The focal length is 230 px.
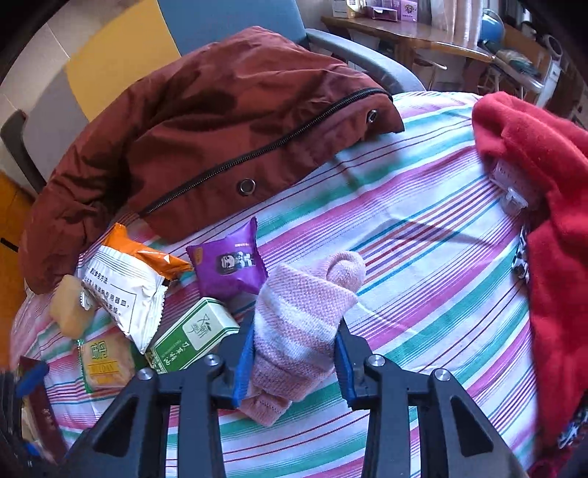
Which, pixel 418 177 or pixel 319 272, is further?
pixel 418 177

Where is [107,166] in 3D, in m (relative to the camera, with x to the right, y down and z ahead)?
(-0.216, -0.104, 0.182)

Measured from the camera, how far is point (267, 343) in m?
0.10

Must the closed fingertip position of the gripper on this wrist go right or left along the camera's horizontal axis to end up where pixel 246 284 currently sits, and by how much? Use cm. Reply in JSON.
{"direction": "left", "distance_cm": 3.2}

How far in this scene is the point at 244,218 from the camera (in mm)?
194

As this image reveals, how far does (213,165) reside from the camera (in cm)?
17.7

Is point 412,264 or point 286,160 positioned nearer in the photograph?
point 412,264

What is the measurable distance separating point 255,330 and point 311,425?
3.58 inches

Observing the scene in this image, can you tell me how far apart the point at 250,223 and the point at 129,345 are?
15.3 centimetres

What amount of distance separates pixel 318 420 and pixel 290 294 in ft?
0.33

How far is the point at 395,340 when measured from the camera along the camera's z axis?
0.14 m

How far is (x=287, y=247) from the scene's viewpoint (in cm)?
17.7

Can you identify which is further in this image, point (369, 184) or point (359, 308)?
point (369, 184)

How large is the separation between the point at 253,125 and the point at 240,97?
3.3cm

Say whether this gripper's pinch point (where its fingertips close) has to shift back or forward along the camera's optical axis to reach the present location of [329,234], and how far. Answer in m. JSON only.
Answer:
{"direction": "forward", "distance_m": 0.045}

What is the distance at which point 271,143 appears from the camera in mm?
186

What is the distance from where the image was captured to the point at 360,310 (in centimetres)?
15.1

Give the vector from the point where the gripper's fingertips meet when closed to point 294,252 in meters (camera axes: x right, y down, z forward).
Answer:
(0.001, -0.039, 0.045)

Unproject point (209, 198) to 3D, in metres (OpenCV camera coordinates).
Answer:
(-0.073, -0.050, 0.185)

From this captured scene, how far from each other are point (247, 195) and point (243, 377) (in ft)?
0.49

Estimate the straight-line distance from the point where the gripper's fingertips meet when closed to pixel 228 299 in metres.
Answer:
0.06

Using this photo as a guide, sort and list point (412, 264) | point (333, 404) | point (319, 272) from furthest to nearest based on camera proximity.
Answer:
1. point (412, 264)
2. point (333, 404)
3. point (319, 272)

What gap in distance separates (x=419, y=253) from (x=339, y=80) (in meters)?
0.17

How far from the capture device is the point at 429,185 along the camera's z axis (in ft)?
0.57

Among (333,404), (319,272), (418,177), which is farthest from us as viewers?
(418,177)

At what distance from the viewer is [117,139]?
164 mm

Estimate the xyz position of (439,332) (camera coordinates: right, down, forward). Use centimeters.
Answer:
(10.7, 5.6, 13.2)
